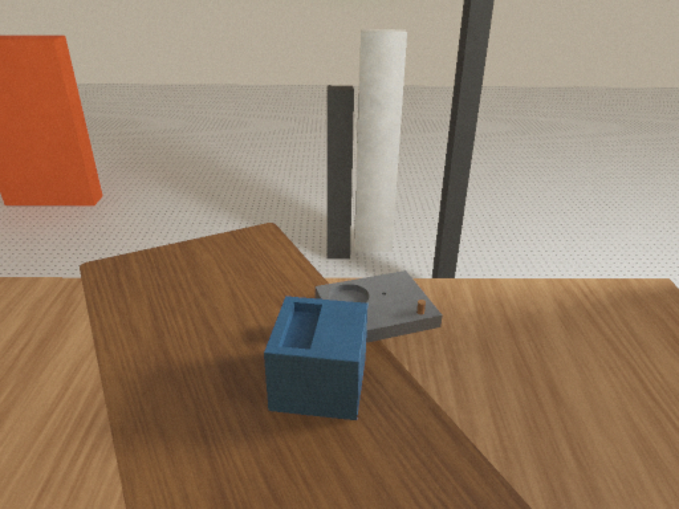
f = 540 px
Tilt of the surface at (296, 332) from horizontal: 1 deg
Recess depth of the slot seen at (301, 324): 1.0 centimetres
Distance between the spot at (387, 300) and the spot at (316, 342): 15.2 centimetres
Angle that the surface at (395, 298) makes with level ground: 0 deg
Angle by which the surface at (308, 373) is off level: 90 deg
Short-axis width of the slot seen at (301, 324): 2.6 centimetres
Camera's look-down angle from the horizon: 31 deg
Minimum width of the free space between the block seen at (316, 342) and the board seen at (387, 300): 1.0 centimetres
